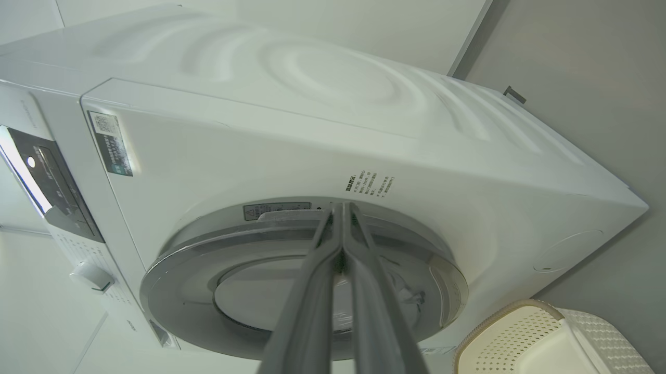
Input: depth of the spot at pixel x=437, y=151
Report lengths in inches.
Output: Maybe 9.2 inches.
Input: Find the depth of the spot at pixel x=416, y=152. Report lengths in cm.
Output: Looks like 22.3 centimeters.
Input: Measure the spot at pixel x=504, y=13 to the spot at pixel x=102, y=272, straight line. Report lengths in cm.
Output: It comes to 98.5 centimeters.
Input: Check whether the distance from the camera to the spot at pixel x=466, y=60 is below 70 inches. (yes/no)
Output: yes
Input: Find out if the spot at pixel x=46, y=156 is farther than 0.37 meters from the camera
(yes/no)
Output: no
